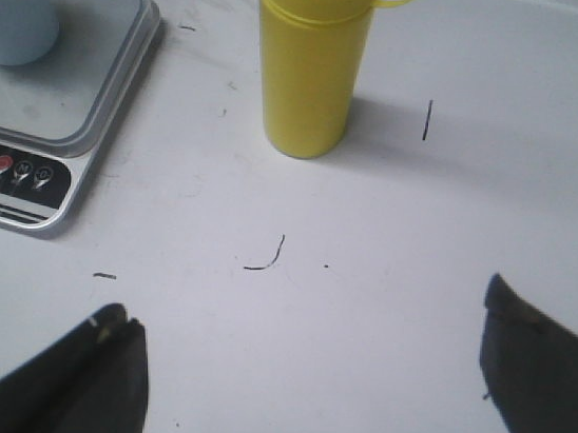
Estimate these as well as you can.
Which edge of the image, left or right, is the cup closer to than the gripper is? Left.
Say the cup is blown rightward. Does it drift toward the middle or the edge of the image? The middle.
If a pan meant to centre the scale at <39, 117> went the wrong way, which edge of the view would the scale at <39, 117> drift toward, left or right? Left.
